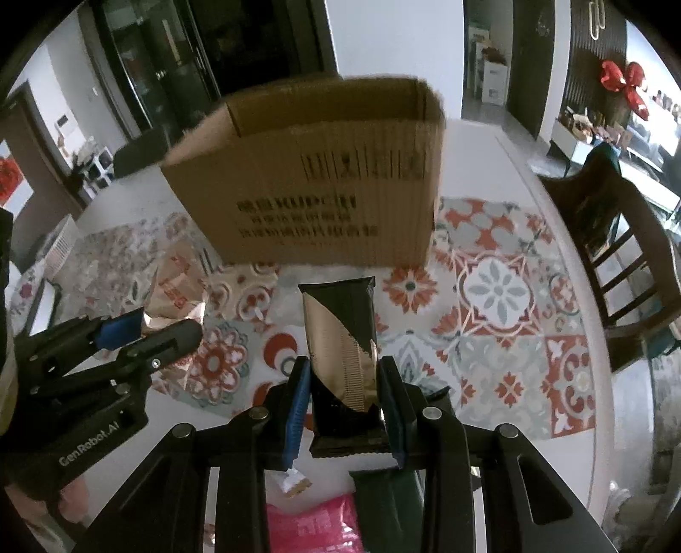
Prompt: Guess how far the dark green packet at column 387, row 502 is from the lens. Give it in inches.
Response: 5.6

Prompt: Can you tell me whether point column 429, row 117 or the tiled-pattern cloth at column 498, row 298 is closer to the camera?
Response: point column 429, row 117

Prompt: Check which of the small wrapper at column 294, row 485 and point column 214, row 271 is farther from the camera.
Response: point column 214, row 271

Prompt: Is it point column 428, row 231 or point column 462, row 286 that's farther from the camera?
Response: point column 462, row 286

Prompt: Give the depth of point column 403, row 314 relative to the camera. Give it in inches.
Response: 9.0

